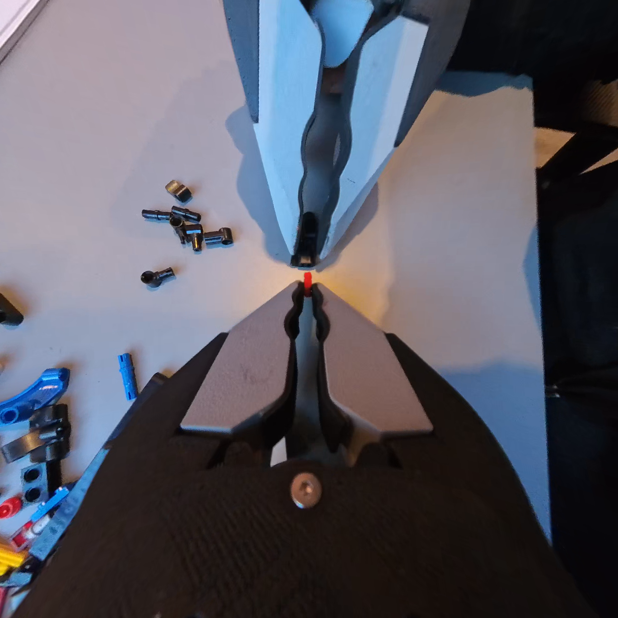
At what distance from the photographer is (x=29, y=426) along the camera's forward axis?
12.5 centimetres

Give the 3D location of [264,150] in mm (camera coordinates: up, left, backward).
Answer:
(73, 20, -120)

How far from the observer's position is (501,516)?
50 mm

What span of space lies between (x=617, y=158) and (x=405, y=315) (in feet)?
1.812

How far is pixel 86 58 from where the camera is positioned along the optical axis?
0.172m

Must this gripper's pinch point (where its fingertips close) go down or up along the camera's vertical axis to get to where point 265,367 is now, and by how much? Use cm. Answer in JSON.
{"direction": "down", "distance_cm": 3.3}

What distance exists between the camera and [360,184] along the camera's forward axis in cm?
12.7

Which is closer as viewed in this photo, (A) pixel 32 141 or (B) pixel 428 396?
(B) pixel 428 396

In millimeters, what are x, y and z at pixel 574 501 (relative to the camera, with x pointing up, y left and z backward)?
(-112, -154, -151)

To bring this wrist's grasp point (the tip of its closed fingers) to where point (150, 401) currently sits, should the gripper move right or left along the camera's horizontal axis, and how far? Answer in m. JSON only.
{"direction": "left", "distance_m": 0.043}

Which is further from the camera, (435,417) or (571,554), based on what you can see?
(571,554)

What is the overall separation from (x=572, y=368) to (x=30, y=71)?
38.7 centimetres

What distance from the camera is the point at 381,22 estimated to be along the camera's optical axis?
0.100m

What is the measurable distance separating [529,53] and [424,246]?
18.9 centimetres

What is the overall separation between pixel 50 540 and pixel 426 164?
0.297m

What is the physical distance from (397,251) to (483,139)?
124 millimetres

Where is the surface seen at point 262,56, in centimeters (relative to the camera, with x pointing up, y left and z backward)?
(10.0, 1.8, -10.2)

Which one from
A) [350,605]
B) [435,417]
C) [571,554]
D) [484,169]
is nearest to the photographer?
[350,605]

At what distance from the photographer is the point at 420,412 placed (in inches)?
2.69

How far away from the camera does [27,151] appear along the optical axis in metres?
0.154

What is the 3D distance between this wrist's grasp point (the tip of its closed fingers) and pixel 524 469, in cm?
16.8

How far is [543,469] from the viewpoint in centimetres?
15.4

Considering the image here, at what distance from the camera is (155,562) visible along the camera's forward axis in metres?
0.041

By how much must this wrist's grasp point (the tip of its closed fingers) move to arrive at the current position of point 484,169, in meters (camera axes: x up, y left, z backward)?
(0.091, -0.133, -0.044)

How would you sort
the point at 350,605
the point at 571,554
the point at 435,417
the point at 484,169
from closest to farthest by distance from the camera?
1. the point at 350,605
2. the point at 435,417
3. the point at 571,554
4. the point at 484,169

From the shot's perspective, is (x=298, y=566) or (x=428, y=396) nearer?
(x=298, y=566)

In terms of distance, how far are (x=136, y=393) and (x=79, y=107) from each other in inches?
7.22
